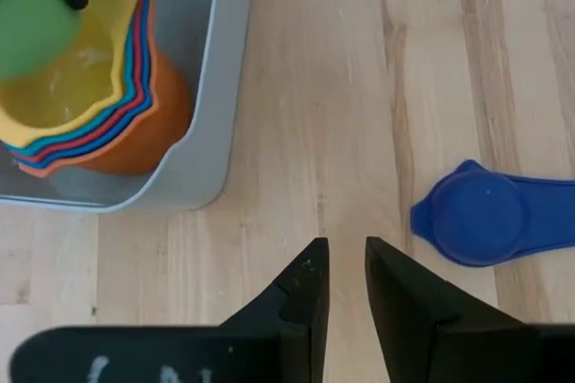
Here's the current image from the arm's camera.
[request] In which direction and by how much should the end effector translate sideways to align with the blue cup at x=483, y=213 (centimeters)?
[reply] Maybe 7 cm to the right.
